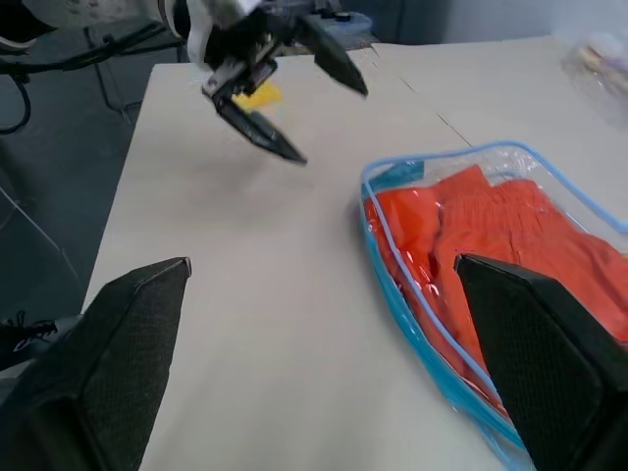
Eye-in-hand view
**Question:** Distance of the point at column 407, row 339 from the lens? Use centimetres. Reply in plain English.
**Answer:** Along the camera's viewing axis, the point at column 407, row 339 is 24.0 centimetres out.

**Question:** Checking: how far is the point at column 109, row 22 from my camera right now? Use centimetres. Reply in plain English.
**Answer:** The point at column 109, row 22 sits 30.0 centimetres from the camera.

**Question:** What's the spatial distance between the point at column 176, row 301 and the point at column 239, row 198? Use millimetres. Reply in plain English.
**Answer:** The real-world distance between the point at column 176, row 301 and the point at column 239, row 198 is approximately 285 millimetres.

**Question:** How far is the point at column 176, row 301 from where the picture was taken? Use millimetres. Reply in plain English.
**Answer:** The distance from the camera to the point at column 176, row 301 is 92 millimetres.

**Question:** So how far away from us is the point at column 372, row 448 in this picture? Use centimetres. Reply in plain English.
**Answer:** The camera sees the point at column 372, row 448 at a depth of 21.1 centimetres.

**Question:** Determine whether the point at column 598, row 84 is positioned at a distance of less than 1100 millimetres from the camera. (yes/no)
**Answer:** Yes

